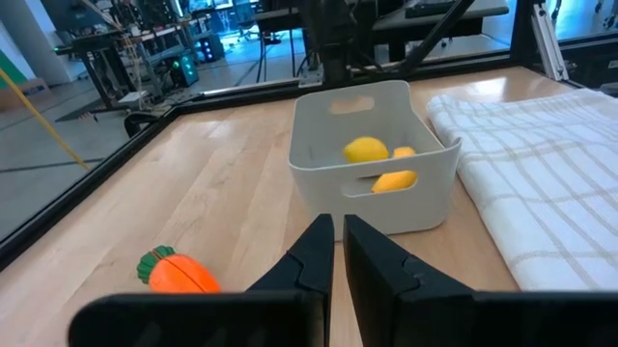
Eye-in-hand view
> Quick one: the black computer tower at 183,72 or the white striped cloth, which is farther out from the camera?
black computer tower
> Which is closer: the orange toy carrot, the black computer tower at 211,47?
orange toy carrot
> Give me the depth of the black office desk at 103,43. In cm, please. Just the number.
344.1
